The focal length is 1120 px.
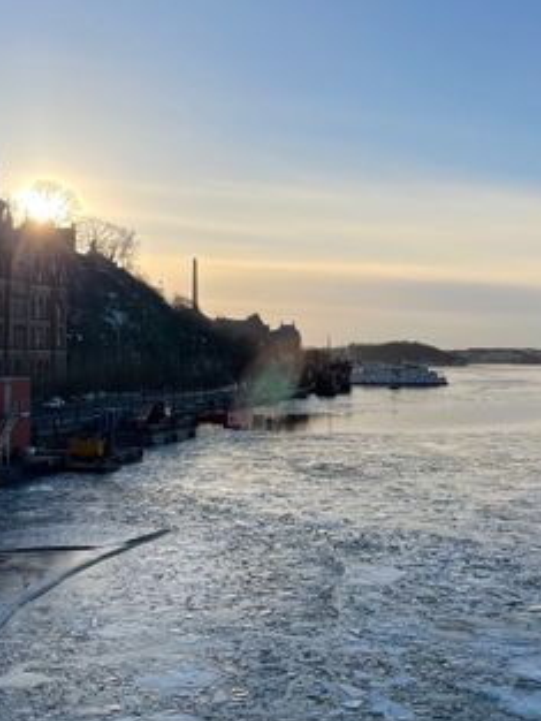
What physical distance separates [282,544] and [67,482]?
867 inches

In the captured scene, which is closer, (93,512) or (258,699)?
(258,699)

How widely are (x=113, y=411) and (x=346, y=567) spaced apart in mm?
53068

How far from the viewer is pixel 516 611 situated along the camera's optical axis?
22.2 meters

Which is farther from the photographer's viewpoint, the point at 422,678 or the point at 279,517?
the point at 279,517

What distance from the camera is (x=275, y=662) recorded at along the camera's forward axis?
1820 cm

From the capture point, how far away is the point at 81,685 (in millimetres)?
16618

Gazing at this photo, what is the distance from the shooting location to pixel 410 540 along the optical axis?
3197 cm

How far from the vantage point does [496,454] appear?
6555 centimetres

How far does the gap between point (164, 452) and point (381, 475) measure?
70.5ft

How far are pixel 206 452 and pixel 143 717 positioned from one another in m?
54.8

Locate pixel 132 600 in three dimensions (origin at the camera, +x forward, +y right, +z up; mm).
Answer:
(23362, -2898, -5003)

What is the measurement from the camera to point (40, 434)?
68.7m

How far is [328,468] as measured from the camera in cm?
5662

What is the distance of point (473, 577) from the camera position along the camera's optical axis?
26039 millimetres

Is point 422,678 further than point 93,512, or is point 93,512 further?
point 93,512

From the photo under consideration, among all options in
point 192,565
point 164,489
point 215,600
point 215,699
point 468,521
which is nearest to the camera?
point 215,699

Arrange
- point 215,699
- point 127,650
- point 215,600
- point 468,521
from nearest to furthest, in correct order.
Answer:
point 215,699 < point 127,650 < point 215,600 < point 468,521

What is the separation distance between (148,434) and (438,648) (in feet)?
189

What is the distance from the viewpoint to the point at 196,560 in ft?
94.0

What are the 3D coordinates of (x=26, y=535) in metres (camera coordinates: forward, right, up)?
(33.21, -7.33, -5.27)

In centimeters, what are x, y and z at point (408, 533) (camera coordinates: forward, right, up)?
(3336, 397, -503)

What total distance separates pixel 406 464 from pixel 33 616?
1541 inches
